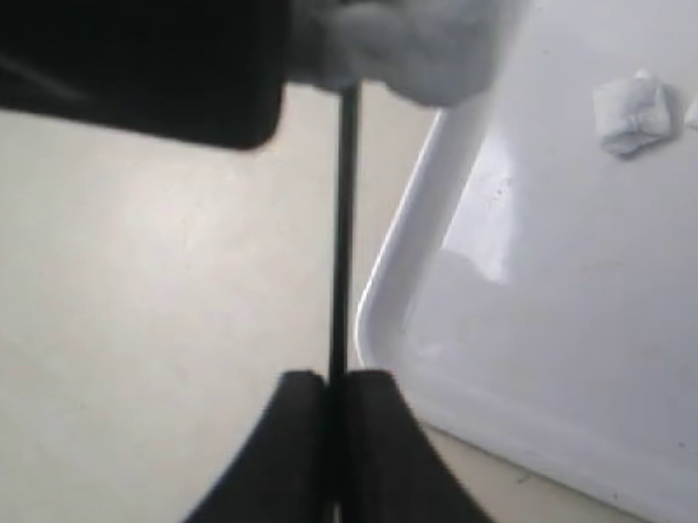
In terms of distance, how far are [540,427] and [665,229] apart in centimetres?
7.9

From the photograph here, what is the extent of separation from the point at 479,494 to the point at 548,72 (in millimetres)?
159

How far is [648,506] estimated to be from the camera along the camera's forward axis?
270 millimetres

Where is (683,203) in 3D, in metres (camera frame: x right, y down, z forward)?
(0.113, -0.020, 0.293)

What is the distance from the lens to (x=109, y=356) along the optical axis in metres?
0.39

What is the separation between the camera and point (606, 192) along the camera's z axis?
30.6 cm

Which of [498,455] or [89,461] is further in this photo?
[89,461]

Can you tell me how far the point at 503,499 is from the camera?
0.29 m

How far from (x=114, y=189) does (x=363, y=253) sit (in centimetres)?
14.4

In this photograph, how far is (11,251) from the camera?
1.428 feet

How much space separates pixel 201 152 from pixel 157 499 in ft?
0.50

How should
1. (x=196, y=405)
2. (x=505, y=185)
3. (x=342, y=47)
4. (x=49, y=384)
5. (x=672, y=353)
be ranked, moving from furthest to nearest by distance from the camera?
(x=49, y=384)
(x=196, y=405)
(x=505, y=185)
(x=672, y=353)
(x=342, y=47)

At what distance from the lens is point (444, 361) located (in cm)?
31.6

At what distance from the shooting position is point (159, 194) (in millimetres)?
403

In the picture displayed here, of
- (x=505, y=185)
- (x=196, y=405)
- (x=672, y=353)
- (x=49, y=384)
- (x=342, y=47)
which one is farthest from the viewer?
(x=49, y=384)

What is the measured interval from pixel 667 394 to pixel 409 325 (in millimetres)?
93

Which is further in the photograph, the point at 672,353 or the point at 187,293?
the point at 187,293

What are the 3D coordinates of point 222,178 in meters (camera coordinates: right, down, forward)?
(-0.058, -0.038, 0.388)

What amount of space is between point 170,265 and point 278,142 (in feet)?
0.24

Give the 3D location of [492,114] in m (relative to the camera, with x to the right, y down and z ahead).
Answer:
(0.057, -0.058, 0.336)

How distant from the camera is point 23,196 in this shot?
444mm

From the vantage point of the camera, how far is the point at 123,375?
0.38m

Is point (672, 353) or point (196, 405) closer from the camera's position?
point (672, 353)
